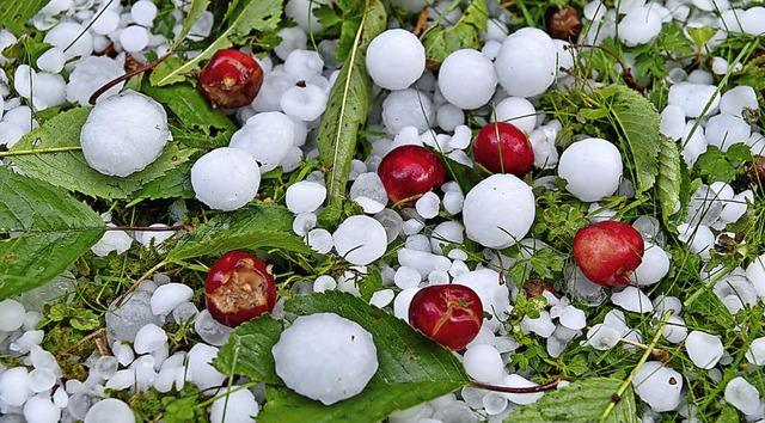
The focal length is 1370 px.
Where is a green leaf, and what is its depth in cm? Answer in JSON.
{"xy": [75, 163], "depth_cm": 46.9}
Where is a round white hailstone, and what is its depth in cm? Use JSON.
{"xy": [325, 357], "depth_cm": 41.3}
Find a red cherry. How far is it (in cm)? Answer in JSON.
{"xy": [239, 288], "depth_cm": 43.5}
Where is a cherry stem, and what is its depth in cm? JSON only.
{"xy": [516, 388], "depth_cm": 43.2}
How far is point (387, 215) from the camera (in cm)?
47.2
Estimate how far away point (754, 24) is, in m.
0.513
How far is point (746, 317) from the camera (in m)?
0.448
